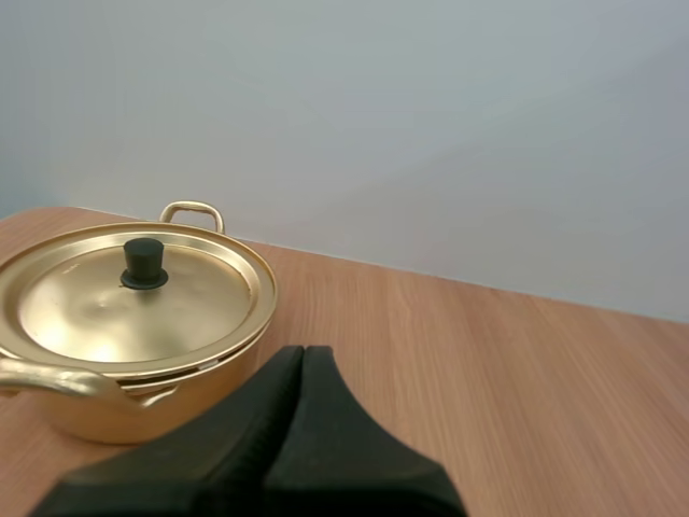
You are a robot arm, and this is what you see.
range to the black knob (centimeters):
24.7
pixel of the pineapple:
No pineapple in this image.
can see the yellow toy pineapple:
No.
